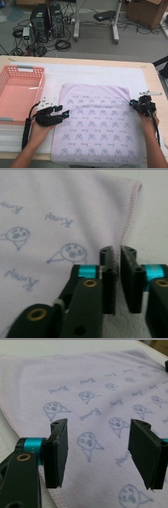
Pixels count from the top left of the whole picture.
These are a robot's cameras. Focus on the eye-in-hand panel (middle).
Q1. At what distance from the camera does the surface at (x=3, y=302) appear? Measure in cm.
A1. The distance from the camera to the surface at (x=3, y=302) is 11.3 centimetres.

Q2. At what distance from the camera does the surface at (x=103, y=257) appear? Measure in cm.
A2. The distance from the camera to the surface at (x=103, y=257) is 9.5 centimetres.

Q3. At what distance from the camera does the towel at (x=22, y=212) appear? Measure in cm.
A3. The distance from the camera to the towel at (x=22, y=212) is 15.6 centimetres.

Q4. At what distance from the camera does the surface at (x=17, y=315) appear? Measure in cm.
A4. The distance from the camera to the surface at (x=17, y=315) is 10.7 centimetres.

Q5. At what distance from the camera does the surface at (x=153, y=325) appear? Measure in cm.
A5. The distance from the camera to the surface at (x=153, y=325) is 6.3 centimetres.

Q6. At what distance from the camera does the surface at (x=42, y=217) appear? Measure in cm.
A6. The distance from the camera to the surface at (x=42, y=217) is 14.9 centimetres.

